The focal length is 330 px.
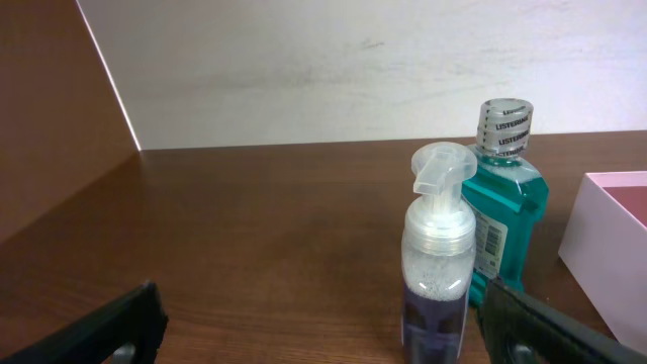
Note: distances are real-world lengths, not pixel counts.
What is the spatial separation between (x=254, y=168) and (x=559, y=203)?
458mm

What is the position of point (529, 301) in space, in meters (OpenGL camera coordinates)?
(0.048, -0.028, -0.077)

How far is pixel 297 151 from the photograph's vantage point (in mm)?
626

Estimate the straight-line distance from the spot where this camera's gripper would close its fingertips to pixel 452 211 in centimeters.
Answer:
12.5

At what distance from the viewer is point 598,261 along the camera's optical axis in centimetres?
26.9

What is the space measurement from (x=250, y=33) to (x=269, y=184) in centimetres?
27.5

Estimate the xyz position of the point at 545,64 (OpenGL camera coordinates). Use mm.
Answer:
(352, 189, -517)

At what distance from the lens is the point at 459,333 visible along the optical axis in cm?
21.6

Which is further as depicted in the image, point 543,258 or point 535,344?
point 543,258

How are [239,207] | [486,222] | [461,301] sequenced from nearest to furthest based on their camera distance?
[461,301] < [486,222] < [239,207]

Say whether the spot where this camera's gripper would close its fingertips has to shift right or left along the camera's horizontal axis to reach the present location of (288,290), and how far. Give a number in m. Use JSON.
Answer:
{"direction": "left", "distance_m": 0.035}

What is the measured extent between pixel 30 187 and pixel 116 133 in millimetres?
201

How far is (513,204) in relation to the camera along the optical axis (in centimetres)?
22.4

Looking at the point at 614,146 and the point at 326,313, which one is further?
the point at 614,146

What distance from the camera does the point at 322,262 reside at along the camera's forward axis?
363 mm

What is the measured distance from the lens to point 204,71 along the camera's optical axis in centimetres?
62.9

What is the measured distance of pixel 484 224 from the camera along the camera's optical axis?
248mm

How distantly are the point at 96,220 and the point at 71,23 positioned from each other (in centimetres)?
38.2

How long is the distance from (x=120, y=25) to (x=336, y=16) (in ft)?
1.347

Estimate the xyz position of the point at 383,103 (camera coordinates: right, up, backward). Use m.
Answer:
(0.108, 0.144, -0.598)

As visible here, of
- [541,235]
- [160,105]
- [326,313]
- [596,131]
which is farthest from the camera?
[160,105]

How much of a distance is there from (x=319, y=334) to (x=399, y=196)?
23.1cm

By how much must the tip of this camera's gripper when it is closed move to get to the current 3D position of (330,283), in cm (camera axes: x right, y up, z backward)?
(0.7, -6.9, -23.9)

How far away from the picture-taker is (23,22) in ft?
1.711

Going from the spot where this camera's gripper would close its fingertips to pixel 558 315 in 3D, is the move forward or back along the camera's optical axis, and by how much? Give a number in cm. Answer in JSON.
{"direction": "back", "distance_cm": 2.5}

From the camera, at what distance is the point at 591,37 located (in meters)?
0.488

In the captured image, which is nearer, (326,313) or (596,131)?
(326,313)
